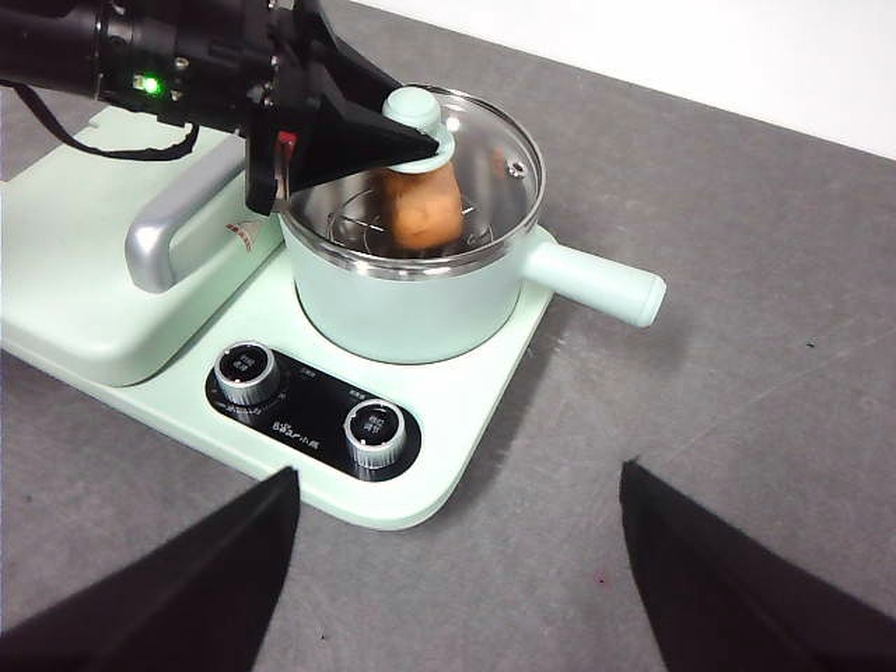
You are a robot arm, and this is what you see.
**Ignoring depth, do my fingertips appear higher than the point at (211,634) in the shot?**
Yep.

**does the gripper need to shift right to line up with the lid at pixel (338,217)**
Nope.

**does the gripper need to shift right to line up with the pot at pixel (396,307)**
Nope.

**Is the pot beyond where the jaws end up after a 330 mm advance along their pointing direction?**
Nope.

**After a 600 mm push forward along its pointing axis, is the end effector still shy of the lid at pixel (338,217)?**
Nope.

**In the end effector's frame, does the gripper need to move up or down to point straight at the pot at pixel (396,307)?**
Down.

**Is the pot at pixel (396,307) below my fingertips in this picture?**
Nope.

